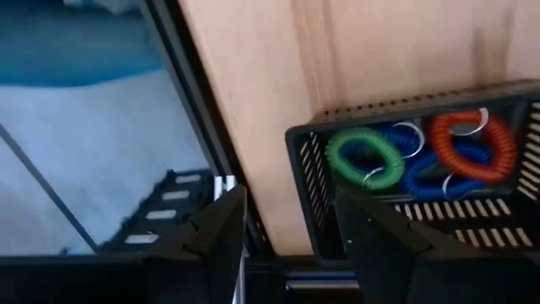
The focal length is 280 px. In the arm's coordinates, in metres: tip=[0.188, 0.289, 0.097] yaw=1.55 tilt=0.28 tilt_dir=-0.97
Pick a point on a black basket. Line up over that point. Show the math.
Black basket: pixel (422, 178)
Going straight down, the gripper lands at: (312, 126)
Error right in the picture: about 0.083 m
Error up in the picture: about -0.049 m
Picture right, in the arm's axes = (cos(yaw), sin(yaw)) = (cos(1.55), sin(1.55)) = (0.021, 1.000)
Picture up, in the arm's axes = (-sin(yaw), cos(yaw)) = (-1.000, 0.021)
Move = error right * picture right + error up * picture up = 0.083 * (0.021, 1.000) + (-0.049) * (-1.000, 0.021) = (0.051, 0.082) m
Target = tip + move = (0.188, 0.289) + (0.051, 0.082) = (0.239, 0.371) m
Length of the move = sqrt(0.051^2 + 0.082^2) = 0.097 m
Lined up to begin with (within 0.02 m)? 0.097 >= 0.02, so no
